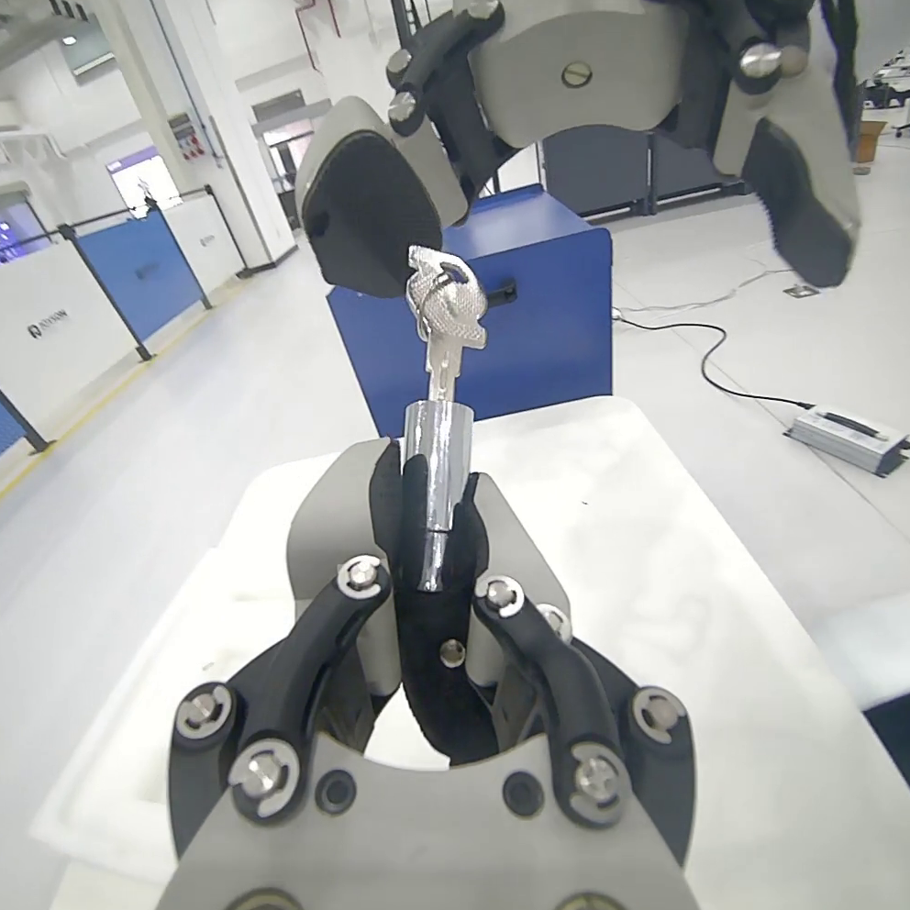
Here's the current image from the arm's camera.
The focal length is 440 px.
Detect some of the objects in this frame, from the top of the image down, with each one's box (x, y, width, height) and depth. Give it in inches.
- blue metal cabinet: [328, 186, 284, 251]; 26.3 in
- white barrier panel: [163, 196, 80, 98]; 201.3 in
- blue barrier panel: [79, 211, 123, 131]; 162.3 in
- silver power adapter: [786, 405, 122, 72]; 44.2 in

